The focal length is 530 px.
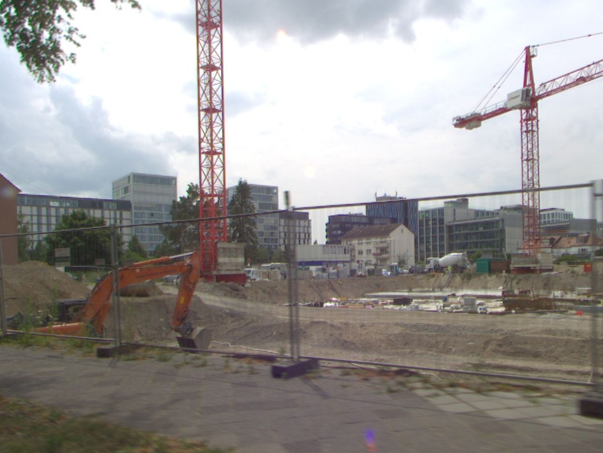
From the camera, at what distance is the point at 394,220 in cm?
579

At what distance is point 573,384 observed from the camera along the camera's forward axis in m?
20.3

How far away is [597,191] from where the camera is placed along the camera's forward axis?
15.1 ft

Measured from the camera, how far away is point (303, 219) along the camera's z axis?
639 centimetres

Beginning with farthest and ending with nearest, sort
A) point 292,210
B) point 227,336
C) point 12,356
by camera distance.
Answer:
point 227,336
point 12,356
point 292,210

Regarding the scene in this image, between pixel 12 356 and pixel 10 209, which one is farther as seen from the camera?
pixel 10 209

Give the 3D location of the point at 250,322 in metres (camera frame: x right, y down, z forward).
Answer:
(-3.33, 6.15, 34.85)

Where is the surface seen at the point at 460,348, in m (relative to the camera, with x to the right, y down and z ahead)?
(8.21, 5.99, 26.22)

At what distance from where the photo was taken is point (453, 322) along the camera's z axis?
1186 inches

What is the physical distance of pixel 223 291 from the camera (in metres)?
49.2

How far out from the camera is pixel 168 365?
7.20 meters

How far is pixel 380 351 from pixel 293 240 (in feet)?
70.3

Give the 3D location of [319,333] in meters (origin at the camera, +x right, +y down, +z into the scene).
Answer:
(1.09, 6.07, 30.75)

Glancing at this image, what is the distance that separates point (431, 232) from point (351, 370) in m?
18.1

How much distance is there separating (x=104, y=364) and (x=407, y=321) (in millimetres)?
25730

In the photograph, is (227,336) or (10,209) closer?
(227,336)

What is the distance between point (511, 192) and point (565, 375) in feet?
63.6

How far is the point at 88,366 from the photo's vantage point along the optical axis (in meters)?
7.32

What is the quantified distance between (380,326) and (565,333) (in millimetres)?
10048

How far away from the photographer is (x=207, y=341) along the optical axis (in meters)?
28.1

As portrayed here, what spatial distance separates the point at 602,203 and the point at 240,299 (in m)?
41.3

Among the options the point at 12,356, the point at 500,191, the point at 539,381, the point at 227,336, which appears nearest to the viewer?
the point at 500,191

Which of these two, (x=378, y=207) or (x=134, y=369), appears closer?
(x=378, y=207)
